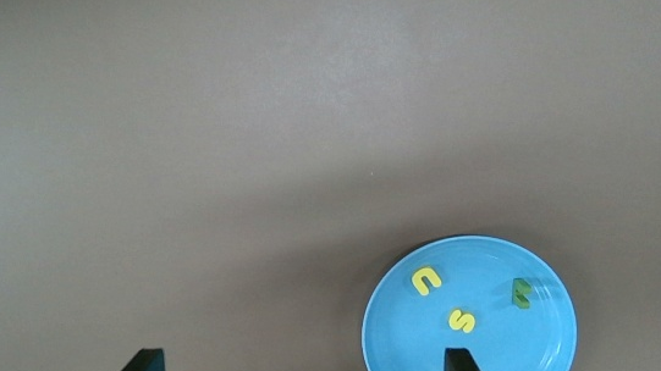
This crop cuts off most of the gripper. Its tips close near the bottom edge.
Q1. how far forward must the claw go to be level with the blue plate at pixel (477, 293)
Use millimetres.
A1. 280mm

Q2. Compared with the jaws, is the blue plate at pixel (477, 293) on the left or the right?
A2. right

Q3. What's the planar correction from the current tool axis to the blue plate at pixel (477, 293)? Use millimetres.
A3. right 144mm, down 71mm

